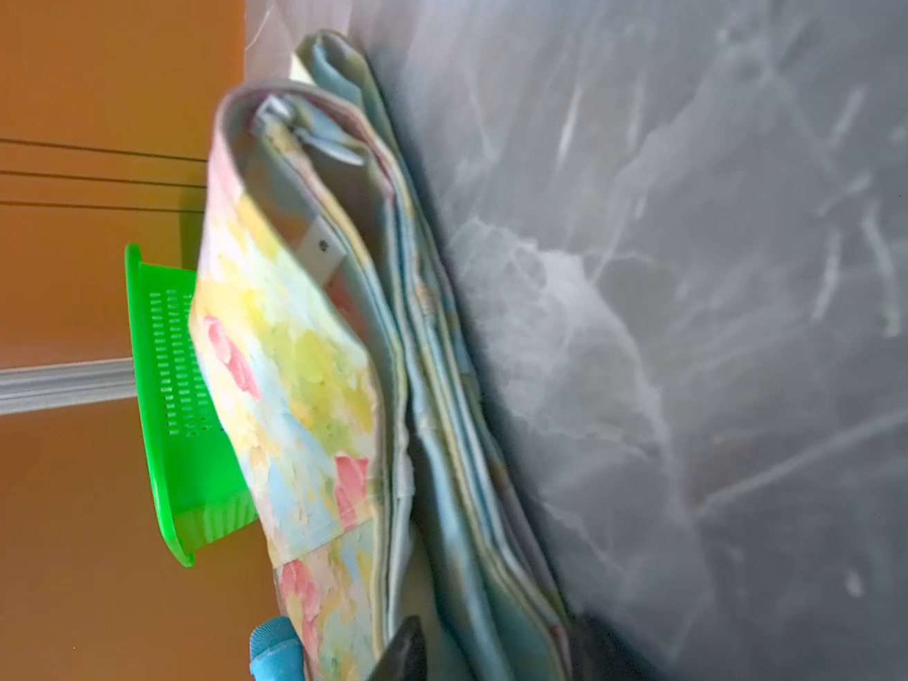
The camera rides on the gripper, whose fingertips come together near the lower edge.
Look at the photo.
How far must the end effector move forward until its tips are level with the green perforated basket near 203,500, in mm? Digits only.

259

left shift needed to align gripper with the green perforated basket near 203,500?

yes

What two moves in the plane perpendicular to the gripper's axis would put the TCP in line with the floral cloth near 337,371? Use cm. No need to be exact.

left by 4, up by 3

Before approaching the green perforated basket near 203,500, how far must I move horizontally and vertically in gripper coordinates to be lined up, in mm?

left by 265, down by 187

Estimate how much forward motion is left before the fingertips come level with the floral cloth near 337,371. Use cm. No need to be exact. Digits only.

5

